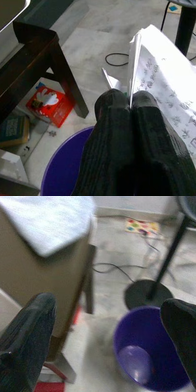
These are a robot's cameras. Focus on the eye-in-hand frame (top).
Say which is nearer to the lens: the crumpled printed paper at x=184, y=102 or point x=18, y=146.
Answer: crumpled printed paper at x=184, y=102
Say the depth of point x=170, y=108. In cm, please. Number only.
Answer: 12.6
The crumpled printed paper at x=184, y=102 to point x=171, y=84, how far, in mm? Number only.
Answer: 14
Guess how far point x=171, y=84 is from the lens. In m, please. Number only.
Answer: 0.120
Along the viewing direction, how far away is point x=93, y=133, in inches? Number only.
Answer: 2.6
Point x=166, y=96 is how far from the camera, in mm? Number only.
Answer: 125
